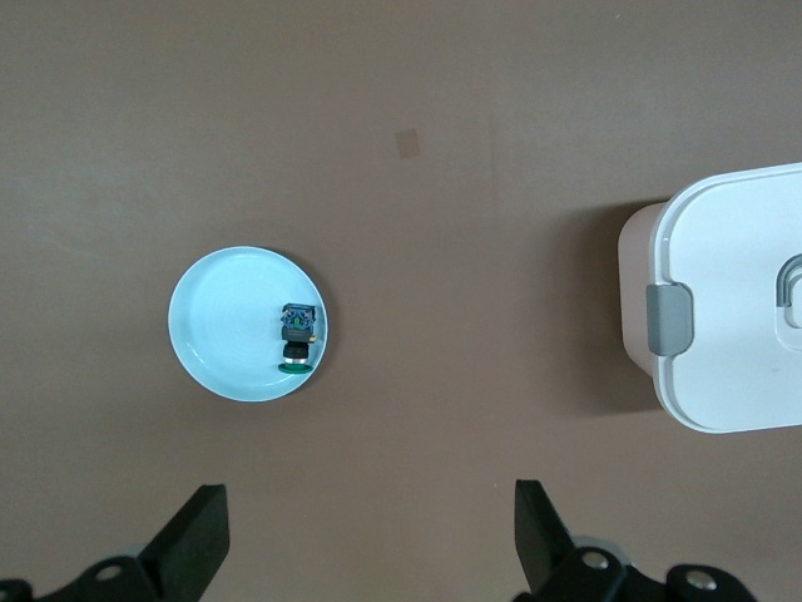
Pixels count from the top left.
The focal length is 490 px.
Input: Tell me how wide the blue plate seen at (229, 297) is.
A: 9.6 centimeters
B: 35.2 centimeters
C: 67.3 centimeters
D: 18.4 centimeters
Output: D
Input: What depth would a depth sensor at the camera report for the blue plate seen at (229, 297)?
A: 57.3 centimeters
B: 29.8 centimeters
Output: A
